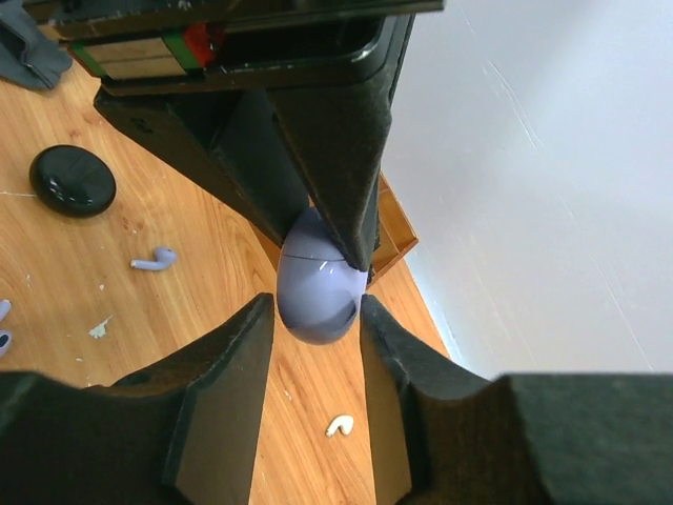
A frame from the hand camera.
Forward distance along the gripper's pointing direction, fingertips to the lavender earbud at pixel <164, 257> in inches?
around 4.2in

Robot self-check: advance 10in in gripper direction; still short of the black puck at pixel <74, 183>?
no

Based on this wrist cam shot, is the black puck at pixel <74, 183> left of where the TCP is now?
yes

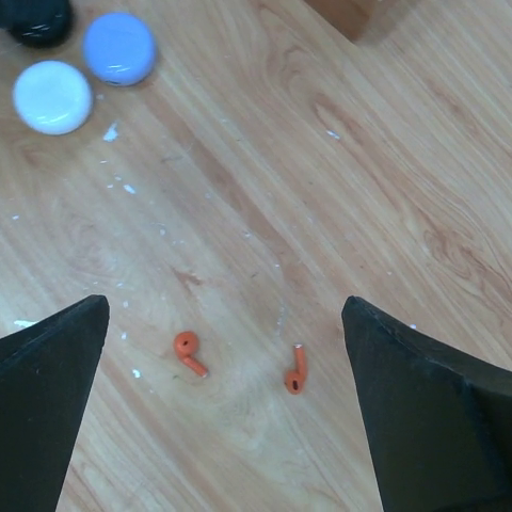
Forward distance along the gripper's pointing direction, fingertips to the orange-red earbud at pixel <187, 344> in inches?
around 1.9in

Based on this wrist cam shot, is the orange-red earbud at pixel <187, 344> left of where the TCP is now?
yes

